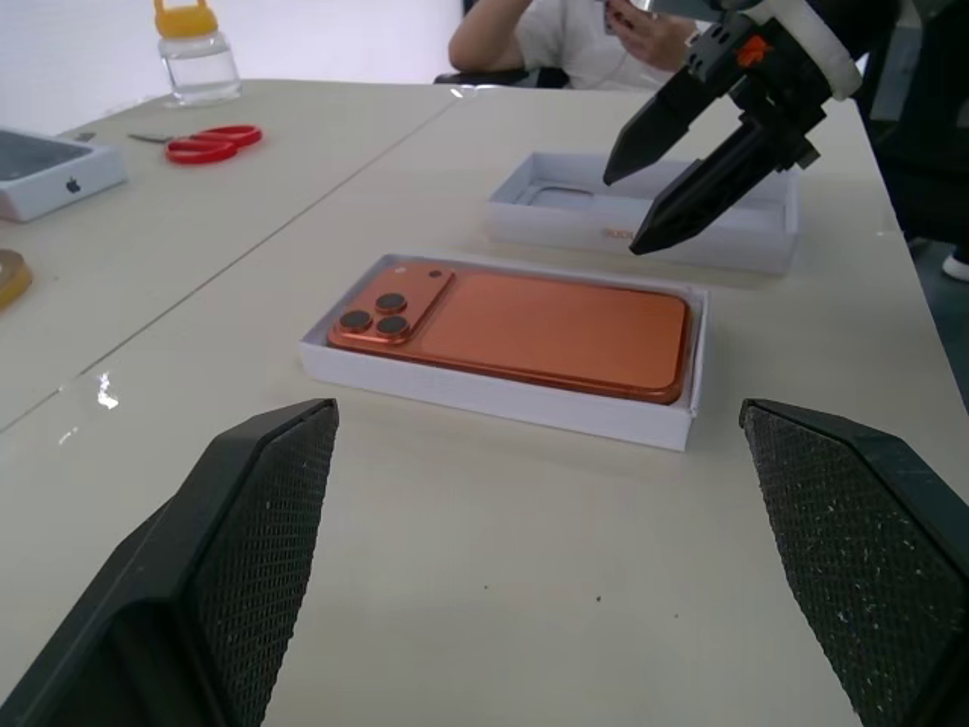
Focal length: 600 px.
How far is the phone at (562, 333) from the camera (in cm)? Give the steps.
Physical size ≈ 15.3 cm
Edge pixels: (350, 303), (686, 352)
Apparent size = √((686 − 350)² + (352 − 303)²) = 340 px
Depth = focal length × physical size / apparent size = 600 × 15.3 / 340 = 27.0 cm
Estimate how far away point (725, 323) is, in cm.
29.1
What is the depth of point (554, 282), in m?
0.293
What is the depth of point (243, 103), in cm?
69.2
